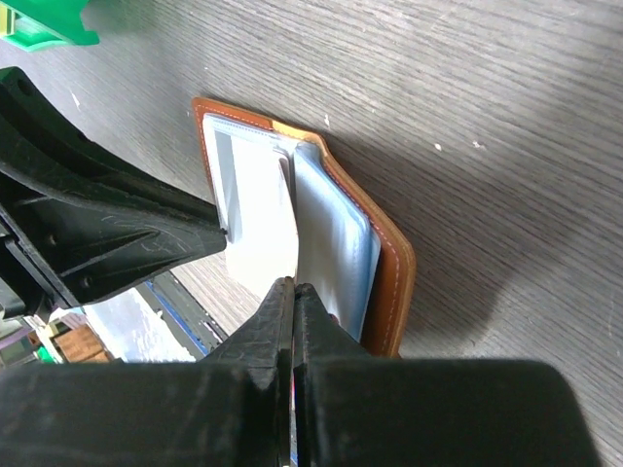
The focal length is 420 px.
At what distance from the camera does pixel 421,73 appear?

11.7 cm

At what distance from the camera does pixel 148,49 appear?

22.5 cm

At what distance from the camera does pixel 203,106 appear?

20.4 cm

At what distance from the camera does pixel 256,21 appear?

15.7 cm

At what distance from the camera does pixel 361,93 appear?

13.5 cm

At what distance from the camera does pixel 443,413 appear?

3.2 cm

